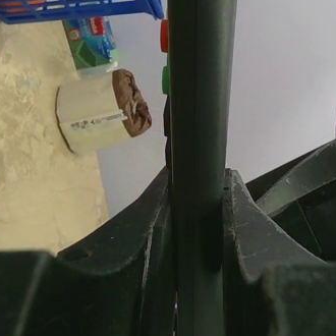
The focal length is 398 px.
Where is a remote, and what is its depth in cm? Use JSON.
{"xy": [197, 55], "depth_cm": 8.1}
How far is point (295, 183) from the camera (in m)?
0.232
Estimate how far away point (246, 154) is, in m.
0.811
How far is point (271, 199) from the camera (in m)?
0.225
